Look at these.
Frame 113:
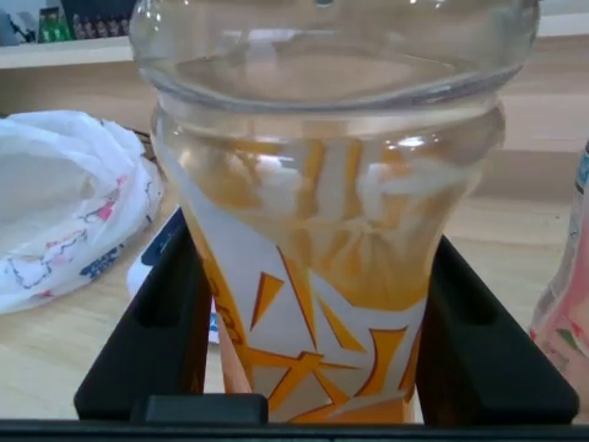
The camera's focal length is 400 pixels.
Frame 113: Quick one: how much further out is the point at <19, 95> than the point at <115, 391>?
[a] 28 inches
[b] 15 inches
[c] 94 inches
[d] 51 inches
[a]
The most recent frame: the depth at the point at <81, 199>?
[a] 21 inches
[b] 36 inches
[a]
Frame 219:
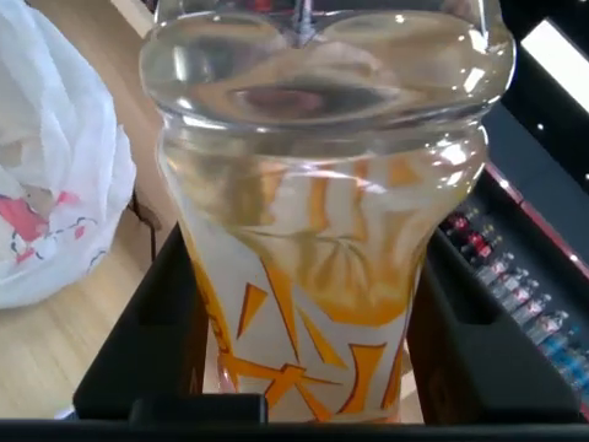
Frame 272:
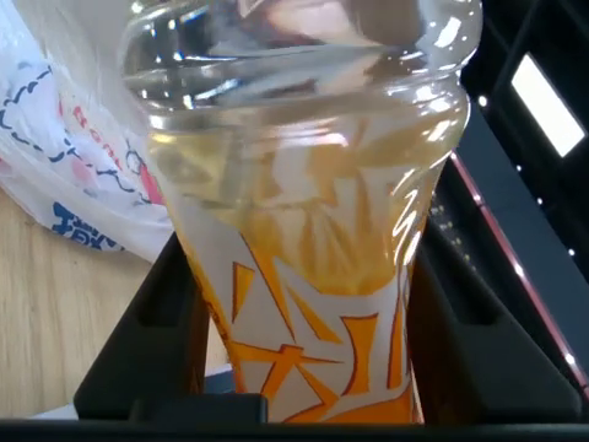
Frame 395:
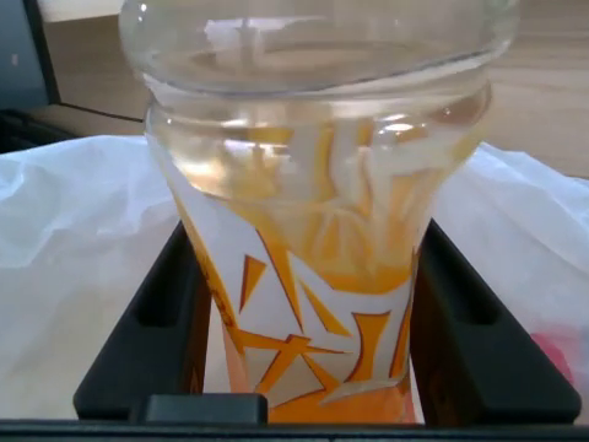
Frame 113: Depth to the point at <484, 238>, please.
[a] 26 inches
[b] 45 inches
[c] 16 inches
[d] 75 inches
[c]
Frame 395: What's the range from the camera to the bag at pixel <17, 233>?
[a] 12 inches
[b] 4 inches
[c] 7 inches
[b]
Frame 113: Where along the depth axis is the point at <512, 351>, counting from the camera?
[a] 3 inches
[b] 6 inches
[a]
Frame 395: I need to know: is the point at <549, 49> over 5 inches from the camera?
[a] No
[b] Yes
[b]
